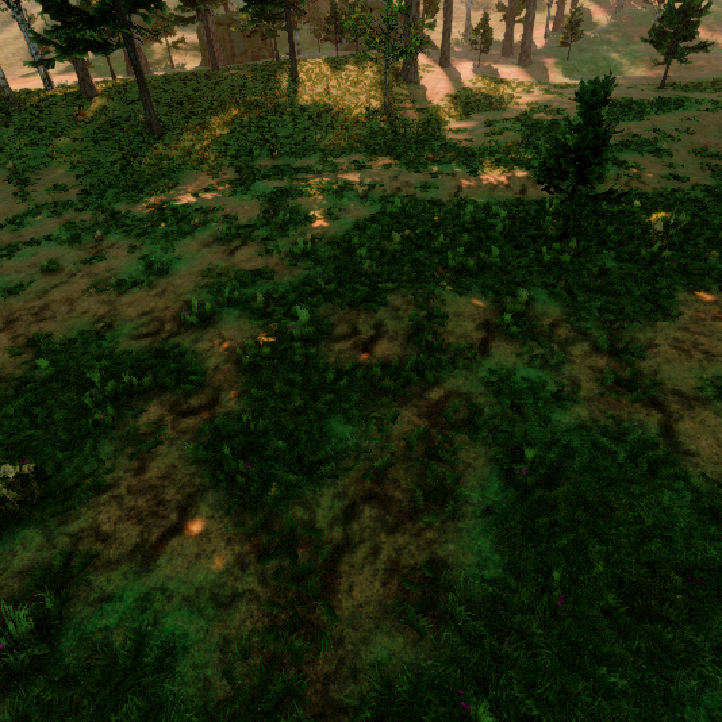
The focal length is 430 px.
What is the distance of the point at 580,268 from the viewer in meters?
9.92

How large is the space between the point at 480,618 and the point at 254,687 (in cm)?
220

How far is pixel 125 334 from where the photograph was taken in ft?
30.0

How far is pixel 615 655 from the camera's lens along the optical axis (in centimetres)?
398

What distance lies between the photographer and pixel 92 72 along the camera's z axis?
37.8 m

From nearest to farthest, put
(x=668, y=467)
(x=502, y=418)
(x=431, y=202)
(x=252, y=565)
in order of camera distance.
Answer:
(x=252, y=565)
(x=668, y=467)
(x=502, y=418)
(x=431, y=202)

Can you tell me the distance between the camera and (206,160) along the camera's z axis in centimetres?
1924

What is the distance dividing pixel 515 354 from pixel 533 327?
37.4 inches

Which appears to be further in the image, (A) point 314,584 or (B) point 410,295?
(B) point 410,295

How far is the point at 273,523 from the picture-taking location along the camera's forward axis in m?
5.42

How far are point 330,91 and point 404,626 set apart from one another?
28744 mm

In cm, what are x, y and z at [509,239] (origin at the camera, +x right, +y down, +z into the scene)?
(387, -320, 1130)

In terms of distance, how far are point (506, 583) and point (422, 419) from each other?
2537mm

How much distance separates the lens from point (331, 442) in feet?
21.0

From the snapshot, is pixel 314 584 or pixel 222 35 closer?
pixel 314 584

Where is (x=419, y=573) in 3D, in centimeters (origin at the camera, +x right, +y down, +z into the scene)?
(63, 229, 483)

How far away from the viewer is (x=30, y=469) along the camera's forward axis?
5724 mm

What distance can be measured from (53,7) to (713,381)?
874 inches

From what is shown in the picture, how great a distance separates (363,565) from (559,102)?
2801cm

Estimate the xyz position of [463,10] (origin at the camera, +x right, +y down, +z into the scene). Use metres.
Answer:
(11.96, -41.27, 48.98)

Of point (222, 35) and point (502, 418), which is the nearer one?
point (502, 418)

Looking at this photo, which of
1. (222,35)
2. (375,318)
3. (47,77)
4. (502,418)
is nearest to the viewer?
(502,418)

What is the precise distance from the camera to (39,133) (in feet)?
65.0
